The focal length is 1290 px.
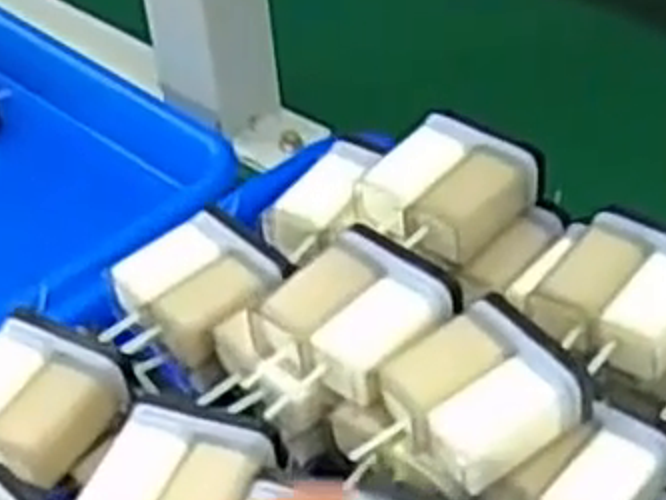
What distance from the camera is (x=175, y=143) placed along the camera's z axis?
1.949ft

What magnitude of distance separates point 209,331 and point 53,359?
51 mm

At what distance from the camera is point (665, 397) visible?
40.3 centimetres

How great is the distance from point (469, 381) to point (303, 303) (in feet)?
0.203

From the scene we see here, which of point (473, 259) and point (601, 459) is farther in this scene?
point (473, 259)

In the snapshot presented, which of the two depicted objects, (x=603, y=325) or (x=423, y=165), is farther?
(x=423, y=165)

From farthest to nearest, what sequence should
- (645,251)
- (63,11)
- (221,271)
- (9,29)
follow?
(63,11) → (9,29) → (221,271) → (645,251)

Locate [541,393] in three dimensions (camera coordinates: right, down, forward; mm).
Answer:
(61, 42, 369)

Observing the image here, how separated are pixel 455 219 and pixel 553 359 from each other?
74 millimetres

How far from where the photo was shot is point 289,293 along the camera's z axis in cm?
40.8

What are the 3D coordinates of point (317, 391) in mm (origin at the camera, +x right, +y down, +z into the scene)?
(-5, 44, 404)

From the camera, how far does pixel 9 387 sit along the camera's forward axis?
421 mm

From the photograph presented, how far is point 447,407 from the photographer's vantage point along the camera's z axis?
14.52 inches

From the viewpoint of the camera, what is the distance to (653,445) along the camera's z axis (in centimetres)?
37.7

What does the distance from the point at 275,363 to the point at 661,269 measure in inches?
4.94

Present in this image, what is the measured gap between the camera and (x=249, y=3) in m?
0.591

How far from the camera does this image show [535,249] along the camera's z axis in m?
0.448

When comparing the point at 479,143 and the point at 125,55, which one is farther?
the point at 125,55

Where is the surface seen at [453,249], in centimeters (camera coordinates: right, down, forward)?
(4.0, 0.0, 42.9)

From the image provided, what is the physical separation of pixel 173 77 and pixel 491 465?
31.3 cm

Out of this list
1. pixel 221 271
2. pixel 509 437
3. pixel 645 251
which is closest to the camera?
pixel 509 437

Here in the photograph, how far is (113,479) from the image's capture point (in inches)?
15.18

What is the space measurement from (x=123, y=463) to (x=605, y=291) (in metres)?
0.156
